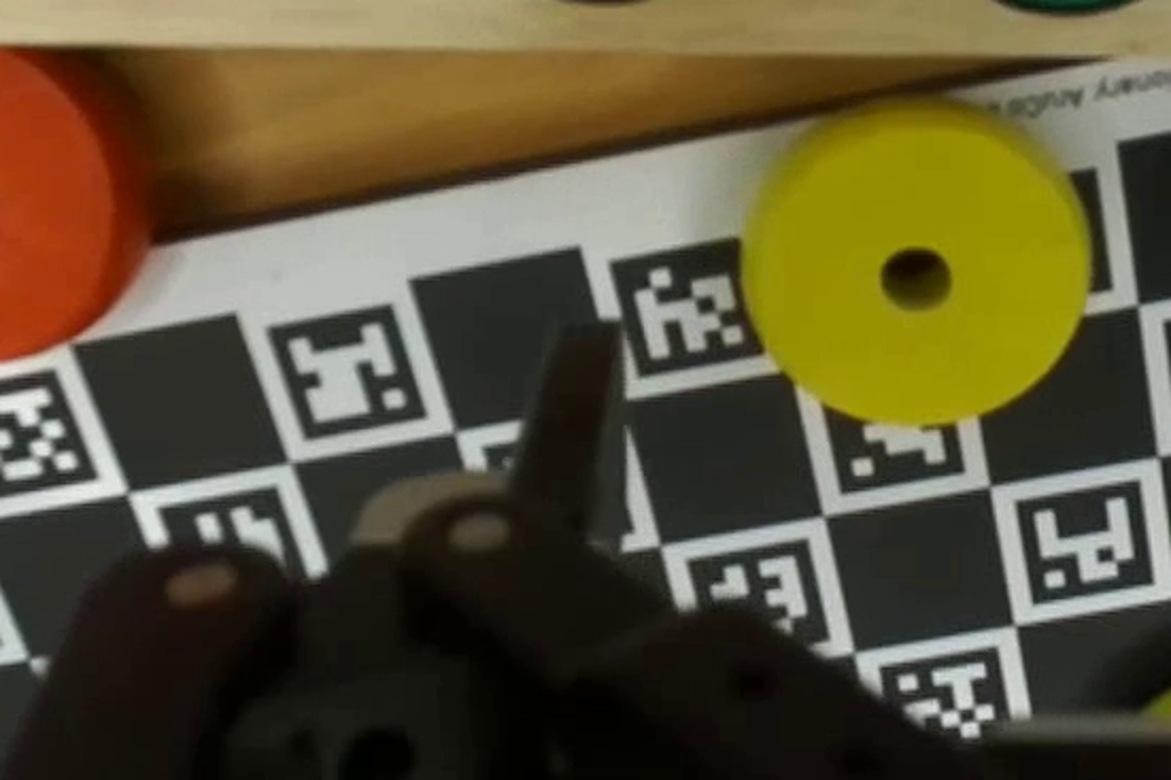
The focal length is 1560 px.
> what depth is the yellow circle @ [921, 256] at
Answer in inches.
6.6
> teleop here, will the yellow circle @ [921, 256] fit between the pads at 0.7 inches open? (yes/no)
No.
